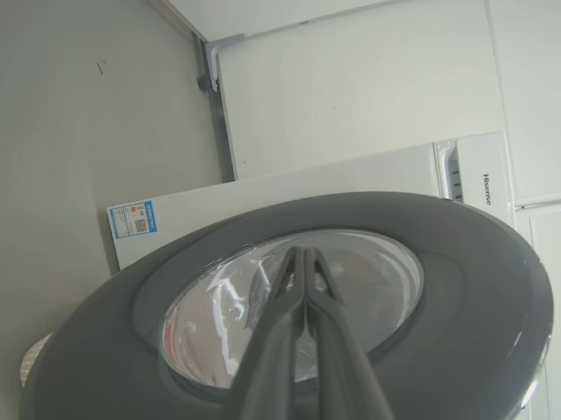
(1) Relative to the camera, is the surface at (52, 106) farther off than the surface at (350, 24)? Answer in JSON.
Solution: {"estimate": false}
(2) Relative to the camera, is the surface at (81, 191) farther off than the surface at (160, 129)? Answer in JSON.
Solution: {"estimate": false}
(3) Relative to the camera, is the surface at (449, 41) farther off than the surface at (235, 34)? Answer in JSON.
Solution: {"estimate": false}
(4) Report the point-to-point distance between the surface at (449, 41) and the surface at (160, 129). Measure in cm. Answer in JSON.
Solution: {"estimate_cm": 84.5}
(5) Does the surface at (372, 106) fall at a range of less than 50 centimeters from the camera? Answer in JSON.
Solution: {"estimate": false}
